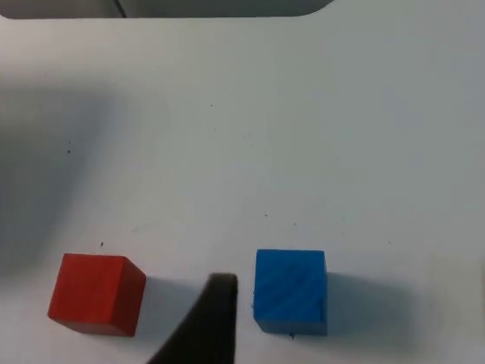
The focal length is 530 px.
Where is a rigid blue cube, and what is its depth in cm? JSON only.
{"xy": [289, 305], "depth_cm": 36.4}
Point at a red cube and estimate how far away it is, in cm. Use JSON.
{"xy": [96, 298], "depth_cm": 38.8}
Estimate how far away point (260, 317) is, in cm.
36.4
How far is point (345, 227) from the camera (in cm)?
44.0
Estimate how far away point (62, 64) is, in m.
0.583
